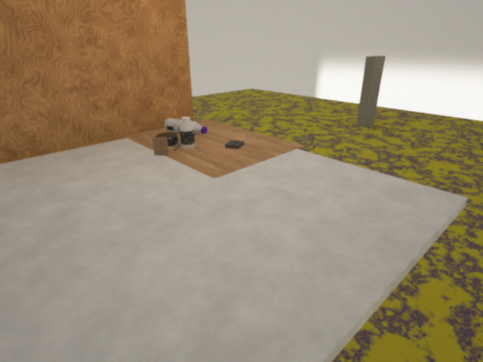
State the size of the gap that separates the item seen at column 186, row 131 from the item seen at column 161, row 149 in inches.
3.3
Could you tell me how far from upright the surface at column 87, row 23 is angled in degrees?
0
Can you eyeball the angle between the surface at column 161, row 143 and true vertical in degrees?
1
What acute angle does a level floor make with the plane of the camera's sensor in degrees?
66
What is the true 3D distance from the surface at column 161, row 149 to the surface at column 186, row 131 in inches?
4.7
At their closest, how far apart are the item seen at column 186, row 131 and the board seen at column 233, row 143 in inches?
4.6
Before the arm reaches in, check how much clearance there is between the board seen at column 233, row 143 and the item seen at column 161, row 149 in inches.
8.3
